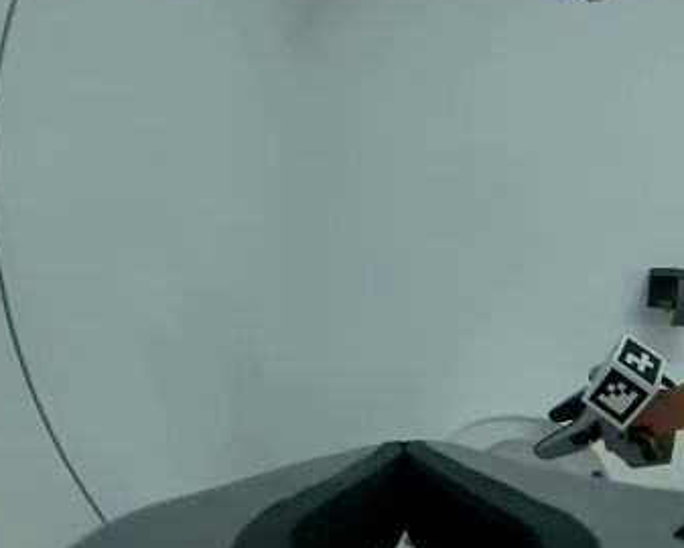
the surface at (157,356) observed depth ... 0.604m
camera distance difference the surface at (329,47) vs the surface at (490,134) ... 0.214m
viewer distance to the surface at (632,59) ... 0.525m
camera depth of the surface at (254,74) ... 0.823m
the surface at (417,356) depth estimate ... 0.806m
